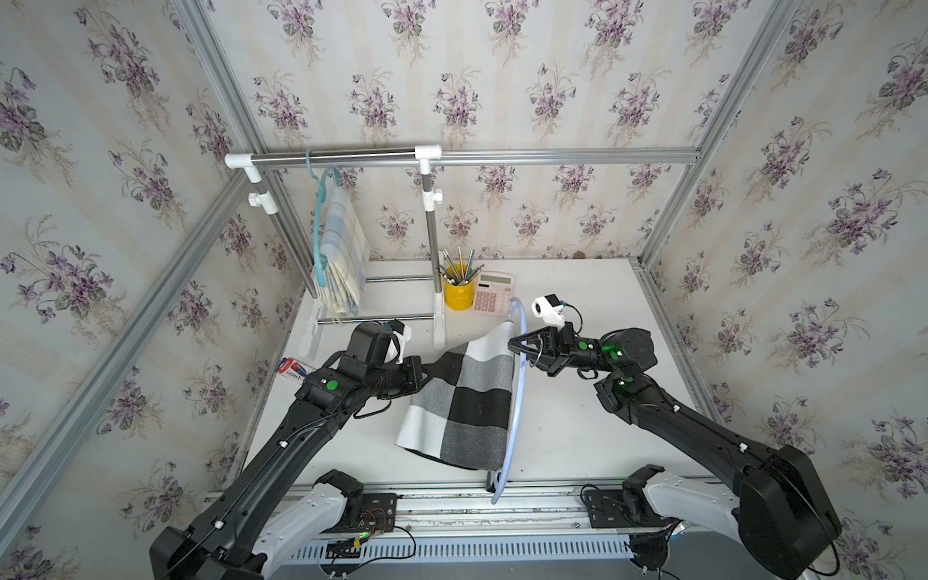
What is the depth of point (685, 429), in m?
0.507
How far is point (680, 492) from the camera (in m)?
0.577
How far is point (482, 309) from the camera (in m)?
1.086
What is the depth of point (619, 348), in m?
0.558
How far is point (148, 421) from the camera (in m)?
0.640
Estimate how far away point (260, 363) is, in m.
0.986
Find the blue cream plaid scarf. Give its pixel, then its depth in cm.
(345, 255), 84.9 cm
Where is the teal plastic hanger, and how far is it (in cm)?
(323, 260), 77.5 cm
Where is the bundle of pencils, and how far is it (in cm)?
(459, 272), 106.9 cm
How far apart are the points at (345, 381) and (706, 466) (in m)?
0.526
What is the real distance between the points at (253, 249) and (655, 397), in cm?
100.9
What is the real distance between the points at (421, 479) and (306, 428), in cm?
41.6
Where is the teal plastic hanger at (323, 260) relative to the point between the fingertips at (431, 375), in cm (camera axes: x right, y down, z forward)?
-24.1, -24.5, 2.7
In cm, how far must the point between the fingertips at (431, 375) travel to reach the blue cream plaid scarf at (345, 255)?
35.6
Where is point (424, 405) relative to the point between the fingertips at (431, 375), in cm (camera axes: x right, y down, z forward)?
-1.0, 4.8, -5.0
